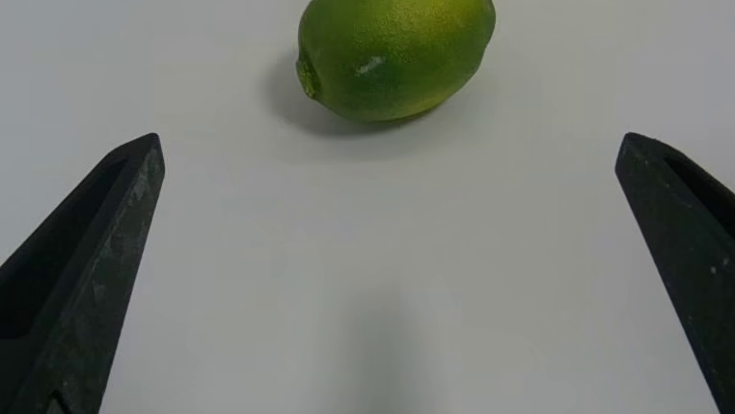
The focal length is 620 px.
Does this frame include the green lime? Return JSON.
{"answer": true}
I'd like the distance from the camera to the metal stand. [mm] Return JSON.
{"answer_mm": null}
